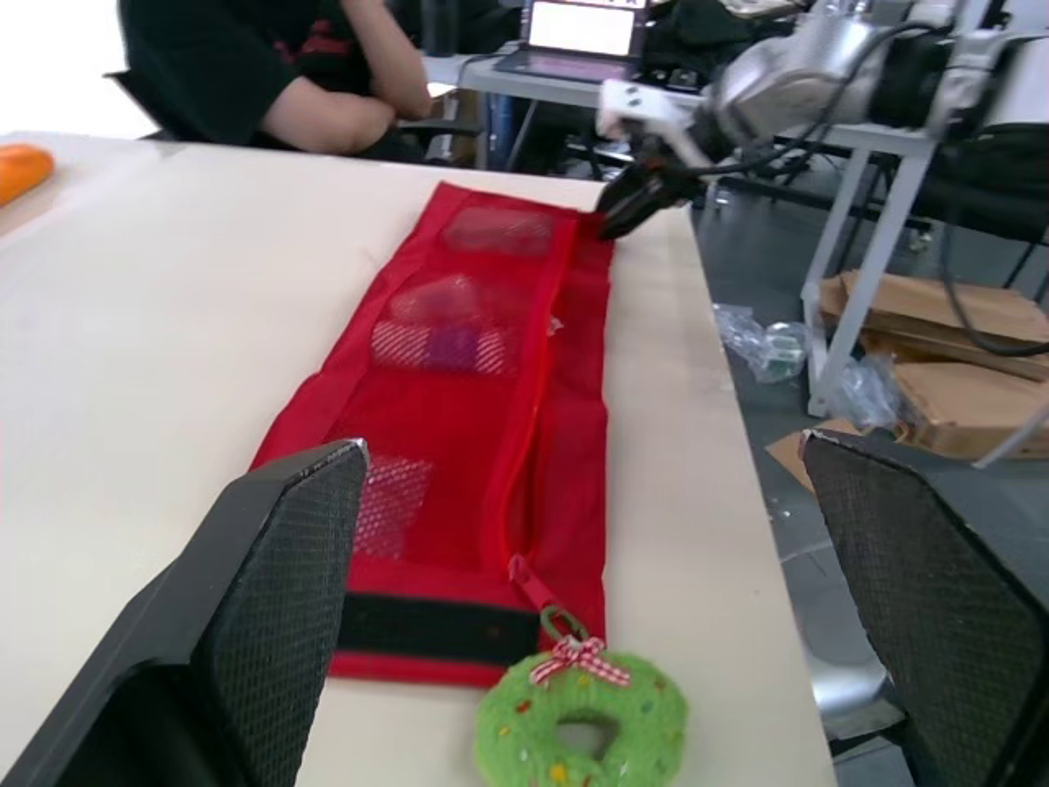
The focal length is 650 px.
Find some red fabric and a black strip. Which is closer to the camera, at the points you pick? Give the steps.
Red fabric: at (464, 368), depth ≈ 39.0 cm
Black strip: at (479, 638), depth ≈ 25.9 cm
Compare the depths: 25.9 < 39.0
Answer: black strip
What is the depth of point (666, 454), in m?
0.362
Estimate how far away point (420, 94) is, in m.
1.081
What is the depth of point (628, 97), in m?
0.475
